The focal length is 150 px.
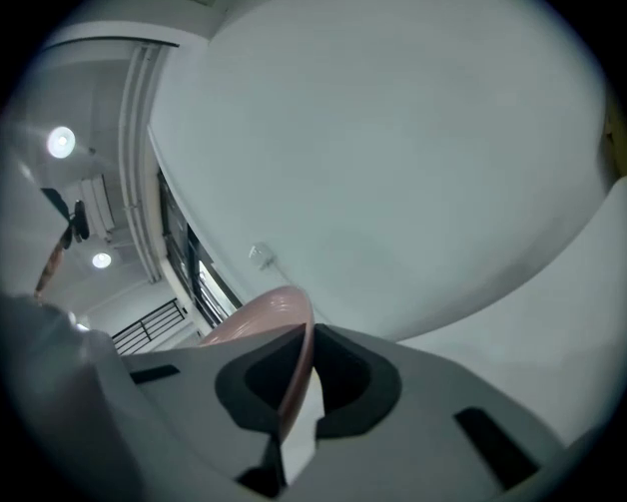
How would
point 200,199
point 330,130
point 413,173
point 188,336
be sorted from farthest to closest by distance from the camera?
point 188,336, point 200,199, point 330,130, point 413,173

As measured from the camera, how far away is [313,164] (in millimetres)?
370

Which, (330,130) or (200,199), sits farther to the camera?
(200,199)

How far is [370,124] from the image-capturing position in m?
0.267

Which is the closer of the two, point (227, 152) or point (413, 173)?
point (413, 173)

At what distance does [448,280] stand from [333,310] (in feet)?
1.214

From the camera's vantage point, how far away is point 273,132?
1.275ft

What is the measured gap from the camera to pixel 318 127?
32.4cm

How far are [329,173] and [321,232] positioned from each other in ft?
0.534

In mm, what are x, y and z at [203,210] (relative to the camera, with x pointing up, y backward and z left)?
(241, -761, 652)

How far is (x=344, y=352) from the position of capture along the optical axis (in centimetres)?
7.1

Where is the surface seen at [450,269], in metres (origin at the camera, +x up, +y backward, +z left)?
(-0.046, -0.283, -0.326)

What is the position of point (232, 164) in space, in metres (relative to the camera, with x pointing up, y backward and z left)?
(0.353, -0.521, 0.332)

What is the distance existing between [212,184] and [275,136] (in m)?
0.456

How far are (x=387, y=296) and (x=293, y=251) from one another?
0.333 metres

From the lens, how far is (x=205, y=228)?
0.812 m

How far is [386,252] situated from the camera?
1.169 feet

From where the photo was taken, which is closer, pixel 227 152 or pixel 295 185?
pixel 295 185

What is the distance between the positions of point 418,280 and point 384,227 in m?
0.165

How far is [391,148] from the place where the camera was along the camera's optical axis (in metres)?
0.268

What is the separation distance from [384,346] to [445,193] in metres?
0.344

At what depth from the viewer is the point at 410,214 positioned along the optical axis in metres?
0.298

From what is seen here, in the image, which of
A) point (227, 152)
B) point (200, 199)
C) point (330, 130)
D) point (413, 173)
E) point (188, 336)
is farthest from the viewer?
point (188, 336)
